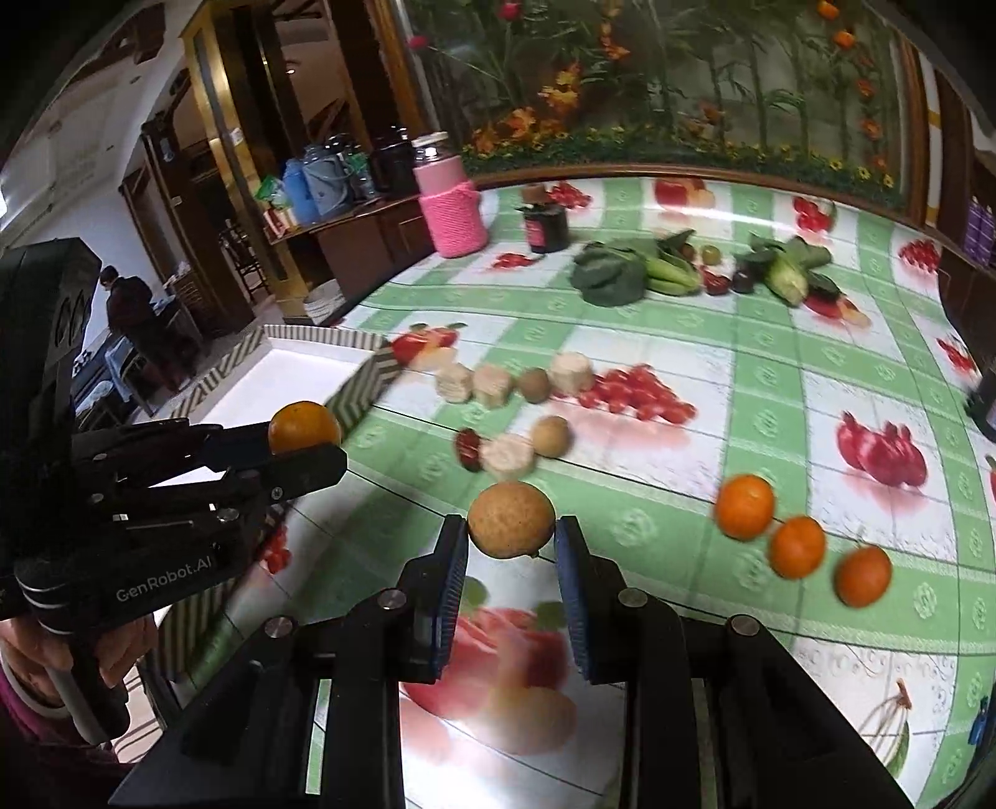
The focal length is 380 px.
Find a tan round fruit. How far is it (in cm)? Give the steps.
Pixel: (510, 521)
Opposite edges: (467, 519), (554, 519)
Size in pixels = 554 - 467 = 87 px
Physical size: about 2.8 cm
Depth = focal length * physical size / size in pixels = 380 * 2.8 / 87 = 12.2 cm
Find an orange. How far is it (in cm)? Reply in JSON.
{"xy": [745, 504], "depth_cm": 15.3}
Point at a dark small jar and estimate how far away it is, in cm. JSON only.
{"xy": [548, 234], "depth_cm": 43.7}
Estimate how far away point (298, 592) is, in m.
0.19
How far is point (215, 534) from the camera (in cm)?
7.8
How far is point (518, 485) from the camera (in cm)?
12.3
